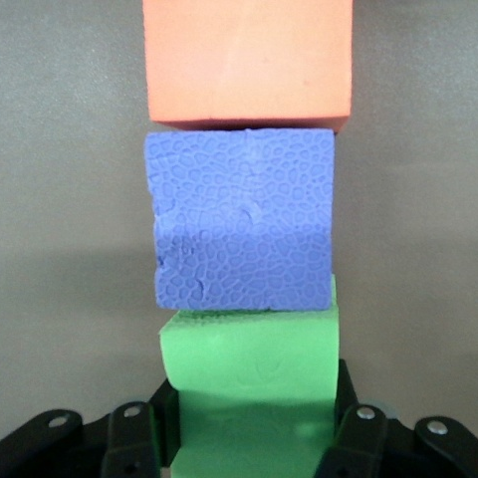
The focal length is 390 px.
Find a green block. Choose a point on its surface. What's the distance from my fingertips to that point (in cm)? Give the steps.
Where the fingertips would meet: pixel (262, 389), depth ≈ 16.4 cm
Green block: pixel (254, 373), depth ≈ 12.7 cm
Ahead = object depth − fingertip depth = 12.7 − 16.4 = -3.7 cm
Right of the fingertips ≈ 0.0 cm
Down from the fingertips ≈ -1.9 cm
Straight-line distance = √(ahead² + right² + down²) = √((-3.7)² + 0.0² + (-1.9)²) = 4.2 cm
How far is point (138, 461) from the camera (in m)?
0.09
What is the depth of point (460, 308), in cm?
18.1
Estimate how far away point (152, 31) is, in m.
0.11
